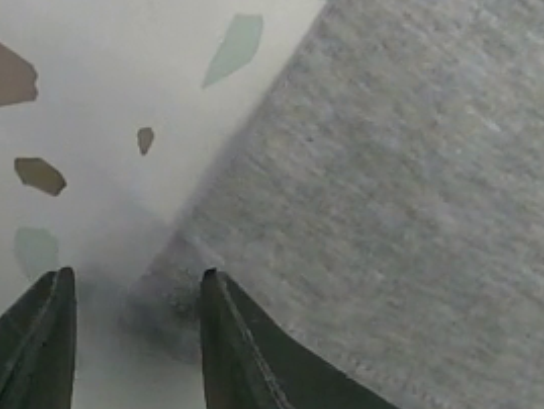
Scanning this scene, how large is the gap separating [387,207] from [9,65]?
75 millimetres

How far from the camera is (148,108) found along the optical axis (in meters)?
0.144

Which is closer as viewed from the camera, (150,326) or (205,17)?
(205,17)

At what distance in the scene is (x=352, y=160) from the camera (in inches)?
5.95

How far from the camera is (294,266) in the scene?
0.158m

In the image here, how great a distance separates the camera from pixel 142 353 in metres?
0.161

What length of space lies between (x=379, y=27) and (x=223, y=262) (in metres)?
0.052

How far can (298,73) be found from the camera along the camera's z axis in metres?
0.145

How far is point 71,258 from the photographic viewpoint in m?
0.153

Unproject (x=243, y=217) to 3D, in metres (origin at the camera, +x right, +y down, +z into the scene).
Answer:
(-0.006, 0.002, 0.153)

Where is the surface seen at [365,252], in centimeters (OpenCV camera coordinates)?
(1.7, 0.9, 15.8)

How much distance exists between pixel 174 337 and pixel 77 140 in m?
0.045

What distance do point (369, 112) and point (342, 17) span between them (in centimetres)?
1.8

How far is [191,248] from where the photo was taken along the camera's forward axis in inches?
6.08

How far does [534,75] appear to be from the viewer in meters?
0.149

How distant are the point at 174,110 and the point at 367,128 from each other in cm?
3.5

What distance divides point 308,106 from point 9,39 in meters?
0.055

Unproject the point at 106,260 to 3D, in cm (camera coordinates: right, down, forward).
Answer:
(-3.3, 1.1, 15.4)

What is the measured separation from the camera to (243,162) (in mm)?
149

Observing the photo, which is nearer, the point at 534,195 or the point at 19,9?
the point at 19,9

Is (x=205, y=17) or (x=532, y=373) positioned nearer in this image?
(x=205, y=17)
